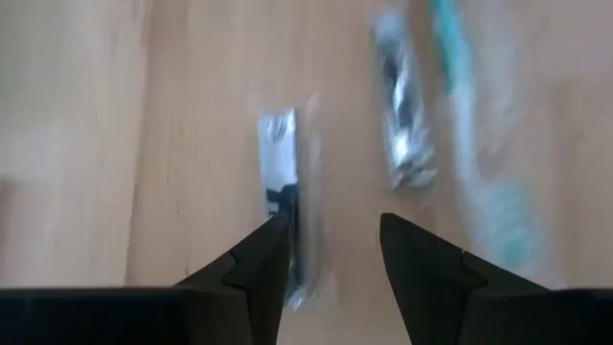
The depth of the small silvery tube at pixel 407,140 is 12.3 cm.
Viewed through the wrist-mounted camera, the small silvery tube at pixel 407,140 is displaced vertically from the gripper's boresight by 2.7 cm up.
The side-to-side move that centers the gripper on the small silvery tube at pixel 407,140 is 2.9 cm to the right.
